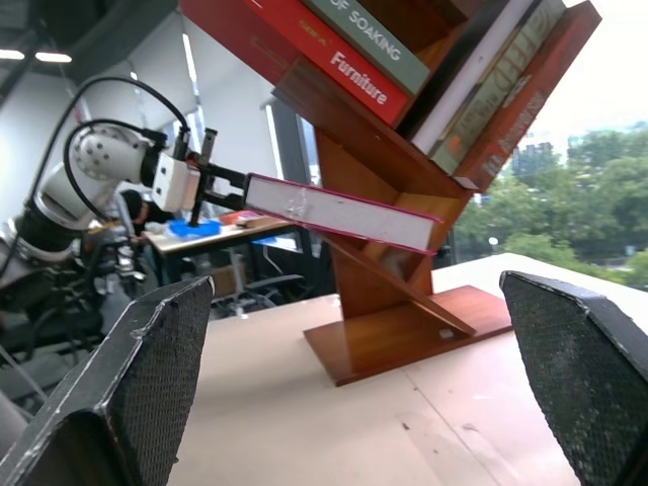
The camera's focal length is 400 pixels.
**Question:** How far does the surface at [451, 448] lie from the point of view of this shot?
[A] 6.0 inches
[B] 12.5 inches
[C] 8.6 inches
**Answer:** [B]

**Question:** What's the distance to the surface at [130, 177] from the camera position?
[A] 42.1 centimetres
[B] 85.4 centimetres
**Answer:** [A]

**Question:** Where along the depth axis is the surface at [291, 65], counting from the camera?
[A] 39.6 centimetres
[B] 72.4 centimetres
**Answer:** [A]

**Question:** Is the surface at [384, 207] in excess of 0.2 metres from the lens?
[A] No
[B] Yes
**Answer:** [B]

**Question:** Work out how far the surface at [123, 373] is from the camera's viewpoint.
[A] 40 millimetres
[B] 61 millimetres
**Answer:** [B]

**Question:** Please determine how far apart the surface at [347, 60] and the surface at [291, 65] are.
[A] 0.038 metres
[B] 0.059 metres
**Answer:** [B]

